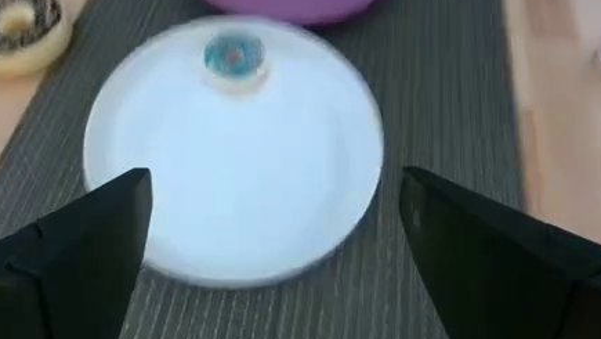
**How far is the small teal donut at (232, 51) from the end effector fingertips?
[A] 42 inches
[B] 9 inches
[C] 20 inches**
B

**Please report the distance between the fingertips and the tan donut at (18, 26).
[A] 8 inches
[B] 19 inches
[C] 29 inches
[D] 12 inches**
D

